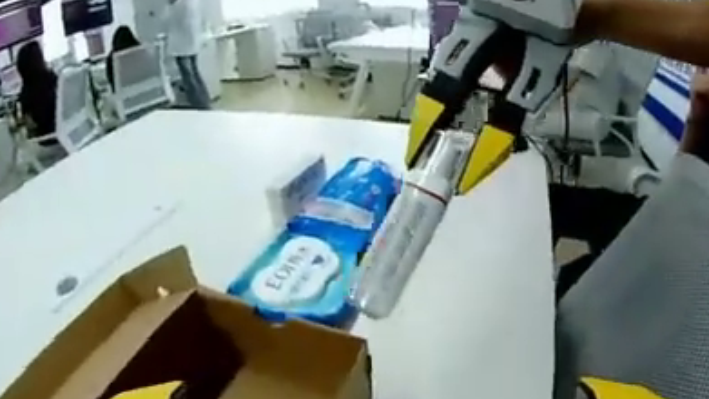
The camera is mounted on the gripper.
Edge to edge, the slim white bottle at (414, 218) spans 2.9 centimeters.
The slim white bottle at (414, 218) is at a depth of 22.4 centimeters.
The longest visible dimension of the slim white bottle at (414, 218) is 12.5 centimeters.
